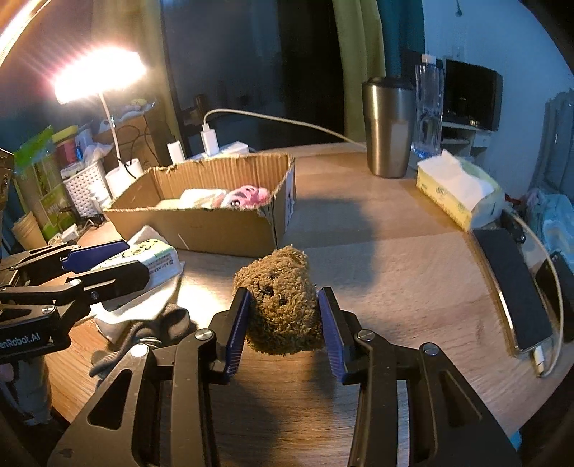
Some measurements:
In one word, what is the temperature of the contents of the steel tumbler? Indeterminable.
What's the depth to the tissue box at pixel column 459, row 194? 7.8 inches
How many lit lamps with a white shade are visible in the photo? One lit lamp.
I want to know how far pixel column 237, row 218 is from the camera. 7.5 inches
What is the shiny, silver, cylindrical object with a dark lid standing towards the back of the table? It is a stainless steel tumbler.
